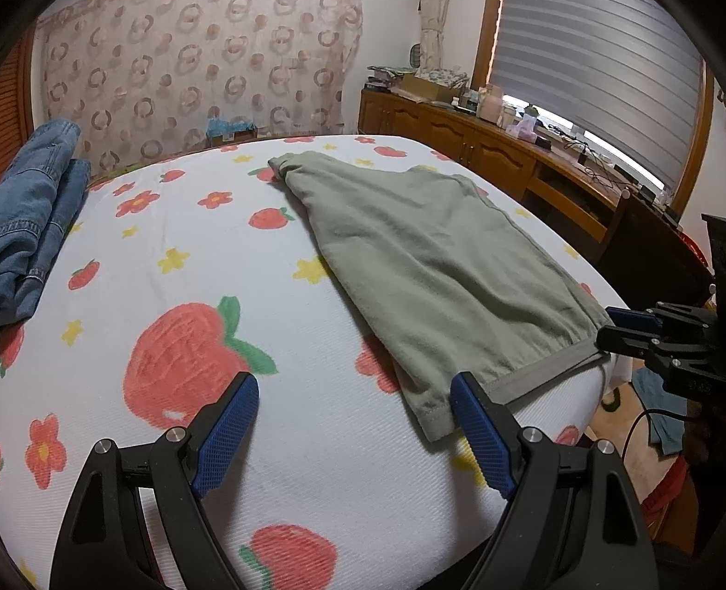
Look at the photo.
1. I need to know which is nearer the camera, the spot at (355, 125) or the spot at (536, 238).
the spot at (536, 238)
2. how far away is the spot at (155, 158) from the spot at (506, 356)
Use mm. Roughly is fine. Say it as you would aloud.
two thousand one hundred four millimetres
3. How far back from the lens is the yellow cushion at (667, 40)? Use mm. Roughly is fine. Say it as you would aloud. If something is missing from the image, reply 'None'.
None
